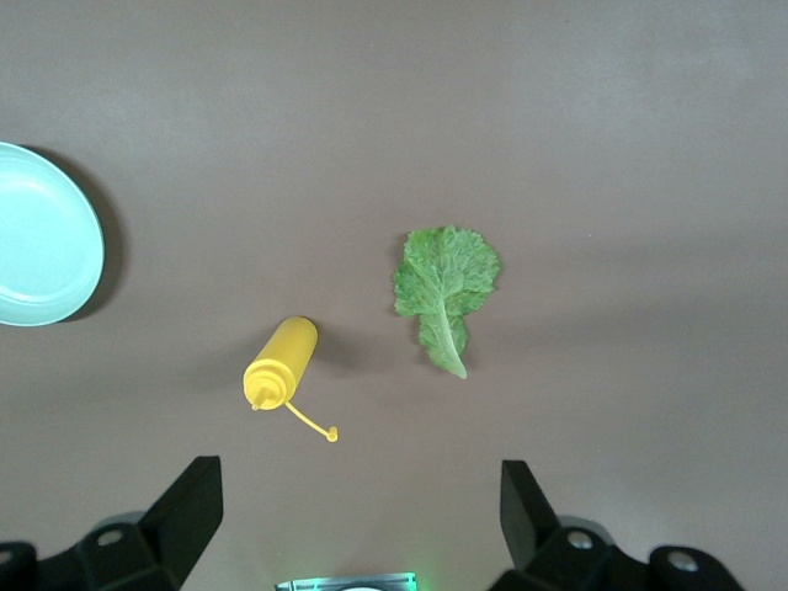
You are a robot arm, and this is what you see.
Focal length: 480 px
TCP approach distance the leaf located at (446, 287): 367 millimeters
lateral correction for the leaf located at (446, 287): right
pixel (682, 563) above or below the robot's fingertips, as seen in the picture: below
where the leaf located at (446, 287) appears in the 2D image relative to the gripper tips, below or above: above
